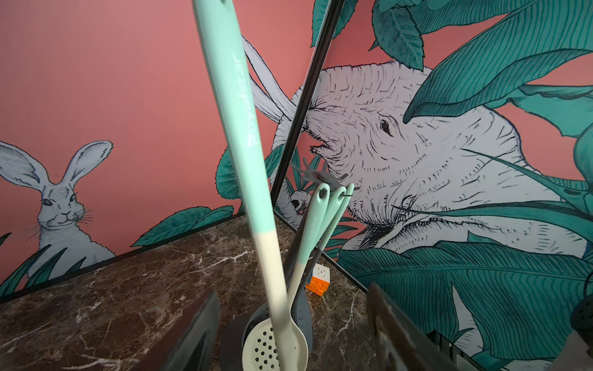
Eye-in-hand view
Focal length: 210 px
Lining up with the cream-to-mint handle @ (219, 30) — what's the left/right and up/down move for the gripper?
[A] left: 2.1cm, then down: 9.7cm
[B] right: 2.1cm, then up: 9.7cm
[C] left: 2.1cm, then up: 9.7cm
[D] right: 2.1cm, then down: 9.7cm
Answer: C
How far must you still advance to be level with the cream-to-mint handle @ (219, 30)?
Answer: 1.0cm
